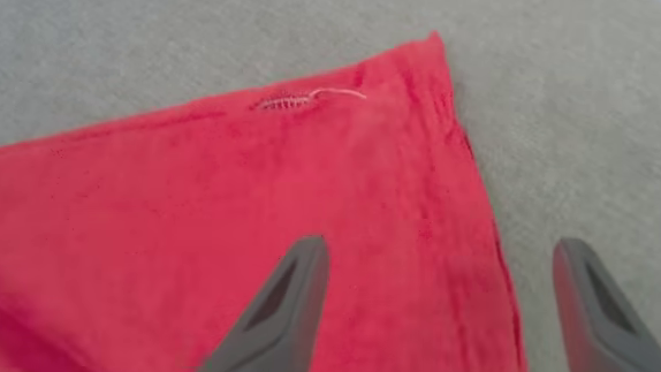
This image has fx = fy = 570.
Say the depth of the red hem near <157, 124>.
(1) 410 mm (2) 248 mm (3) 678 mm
(2) 248 mm
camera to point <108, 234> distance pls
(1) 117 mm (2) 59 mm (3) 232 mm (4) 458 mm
(3) 232 mm
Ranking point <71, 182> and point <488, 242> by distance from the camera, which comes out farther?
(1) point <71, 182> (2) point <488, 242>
(1) point <71, 182>
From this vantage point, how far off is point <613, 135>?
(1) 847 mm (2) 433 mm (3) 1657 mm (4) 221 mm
(4) 221 mm
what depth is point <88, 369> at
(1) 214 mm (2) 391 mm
(1) 214 mm
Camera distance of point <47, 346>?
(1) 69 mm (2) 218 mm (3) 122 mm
(2) 218 mm
